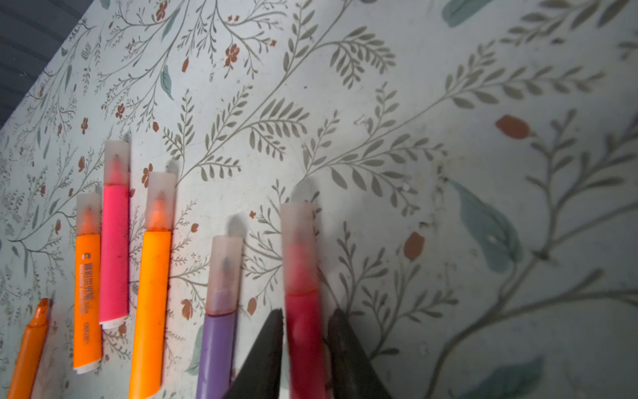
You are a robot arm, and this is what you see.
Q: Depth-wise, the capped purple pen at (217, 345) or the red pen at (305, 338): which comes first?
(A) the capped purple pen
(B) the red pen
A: (B)
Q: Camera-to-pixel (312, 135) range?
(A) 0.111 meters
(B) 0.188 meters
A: (A)
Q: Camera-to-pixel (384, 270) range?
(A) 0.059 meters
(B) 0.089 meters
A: (B)
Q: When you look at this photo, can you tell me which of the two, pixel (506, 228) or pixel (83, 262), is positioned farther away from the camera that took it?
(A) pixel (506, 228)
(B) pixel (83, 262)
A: (B)
